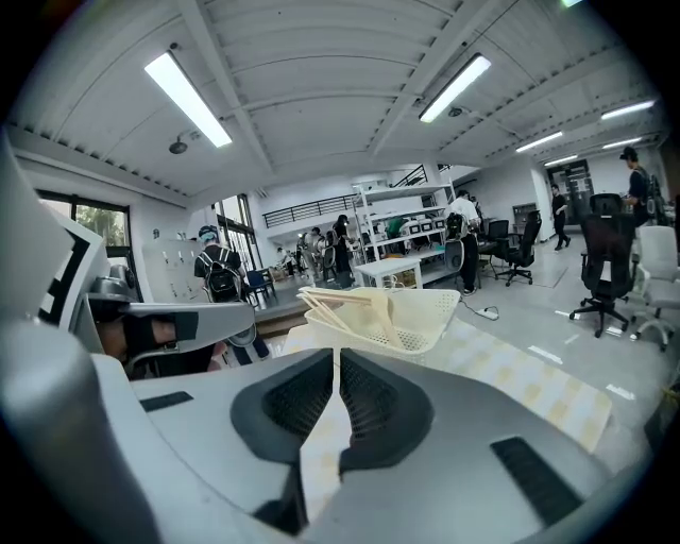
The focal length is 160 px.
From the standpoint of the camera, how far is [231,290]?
1459 millimetres

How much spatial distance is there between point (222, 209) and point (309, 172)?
12.080 ft

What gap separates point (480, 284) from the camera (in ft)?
6.794

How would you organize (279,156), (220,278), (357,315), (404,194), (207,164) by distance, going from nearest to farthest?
1. (357,315)
2. (220,278)
3. (207,164)
4. (279,156)
5. (404,194)

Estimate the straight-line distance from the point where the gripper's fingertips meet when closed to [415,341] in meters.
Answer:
0.413

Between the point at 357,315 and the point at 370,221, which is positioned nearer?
the point at 357,315

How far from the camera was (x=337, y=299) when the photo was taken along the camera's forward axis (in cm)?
48.3

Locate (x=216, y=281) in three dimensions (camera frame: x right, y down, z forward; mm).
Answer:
(-1233, 115, 1388)

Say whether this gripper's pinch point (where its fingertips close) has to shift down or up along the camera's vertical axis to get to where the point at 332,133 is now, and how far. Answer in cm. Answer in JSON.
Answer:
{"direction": "up", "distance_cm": 221.0}

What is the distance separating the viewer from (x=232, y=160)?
2.001 meters

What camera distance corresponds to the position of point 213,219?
338.3 centimetres

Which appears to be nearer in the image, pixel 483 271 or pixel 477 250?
pixel 477 250

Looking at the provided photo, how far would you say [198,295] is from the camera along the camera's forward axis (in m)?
1.985

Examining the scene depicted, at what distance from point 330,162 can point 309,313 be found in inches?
126.11

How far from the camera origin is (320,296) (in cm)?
50.1

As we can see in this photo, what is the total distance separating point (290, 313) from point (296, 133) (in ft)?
9.553

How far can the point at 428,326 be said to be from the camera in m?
0.409

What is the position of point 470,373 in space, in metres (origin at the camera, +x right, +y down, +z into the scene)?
(0.276, 0.218, 0.247)

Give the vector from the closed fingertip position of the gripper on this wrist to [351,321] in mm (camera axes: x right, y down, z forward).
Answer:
(52, 136, 463)

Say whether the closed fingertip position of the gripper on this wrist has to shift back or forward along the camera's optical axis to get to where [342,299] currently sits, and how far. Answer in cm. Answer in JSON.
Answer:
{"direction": "forward", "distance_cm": 37.0}

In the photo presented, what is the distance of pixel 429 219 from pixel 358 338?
313.5 cm

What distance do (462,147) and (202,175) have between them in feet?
17.780

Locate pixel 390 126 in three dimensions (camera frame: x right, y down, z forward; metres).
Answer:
(0.765, -2.120, 1.863)

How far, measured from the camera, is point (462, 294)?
6.812ft

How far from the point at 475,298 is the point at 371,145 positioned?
3.120 meters

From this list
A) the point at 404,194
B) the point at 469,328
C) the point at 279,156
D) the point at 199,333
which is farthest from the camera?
the point at 404,194
